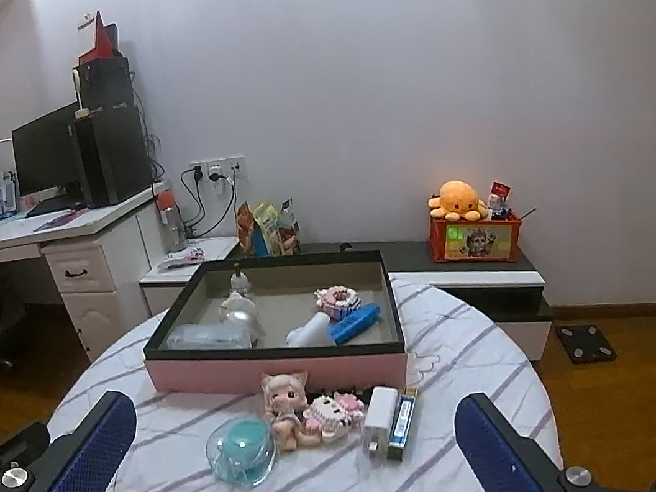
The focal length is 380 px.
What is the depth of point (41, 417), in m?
1.346
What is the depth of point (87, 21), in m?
1.064
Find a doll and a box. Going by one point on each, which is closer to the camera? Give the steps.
Doll: at (284, 393), depth ≈ 35.5 cm
Box: at (284, 284), depth ≈ 59.1 cm
Depths: 35.5 < 59.1
Closer: doll
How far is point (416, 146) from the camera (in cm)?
133.8
